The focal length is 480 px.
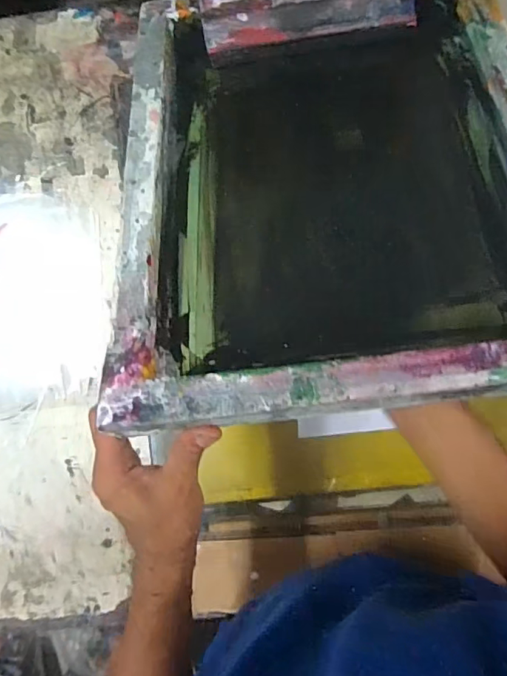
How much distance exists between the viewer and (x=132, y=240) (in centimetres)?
37.3

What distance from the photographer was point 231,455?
584 mm

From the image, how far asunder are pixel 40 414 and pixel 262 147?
394 mm

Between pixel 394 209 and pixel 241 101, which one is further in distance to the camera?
pixel 241 101

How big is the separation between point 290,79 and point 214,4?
109mm

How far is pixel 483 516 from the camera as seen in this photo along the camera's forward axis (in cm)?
37.9

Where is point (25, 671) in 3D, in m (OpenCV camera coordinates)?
(-0.556, 0.804, 1.307)

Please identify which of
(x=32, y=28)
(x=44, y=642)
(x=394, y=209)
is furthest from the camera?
(x=44, y=642)

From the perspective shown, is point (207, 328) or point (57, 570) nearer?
point (207, 328)

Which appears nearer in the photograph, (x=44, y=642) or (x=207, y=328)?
(x=207, y=328)

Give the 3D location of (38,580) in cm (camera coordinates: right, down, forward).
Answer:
(-23.8, 26.4, 58.2)

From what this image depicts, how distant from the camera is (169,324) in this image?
1.258 feet

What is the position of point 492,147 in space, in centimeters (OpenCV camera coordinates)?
(21.2, -17.1, 39.4)

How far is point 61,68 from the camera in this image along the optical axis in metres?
0.547

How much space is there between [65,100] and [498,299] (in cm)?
52.1

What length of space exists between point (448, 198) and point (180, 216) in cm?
23.2

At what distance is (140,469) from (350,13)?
1.532 feet

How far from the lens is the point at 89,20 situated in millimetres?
535

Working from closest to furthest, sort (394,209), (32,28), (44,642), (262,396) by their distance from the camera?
(262,396)
(394,209)
(32,28)
(44,642)

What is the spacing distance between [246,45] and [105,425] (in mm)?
396

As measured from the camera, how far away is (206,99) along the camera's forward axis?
0.469 m

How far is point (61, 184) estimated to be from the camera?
556mm

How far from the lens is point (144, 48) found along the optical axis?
1.493ft
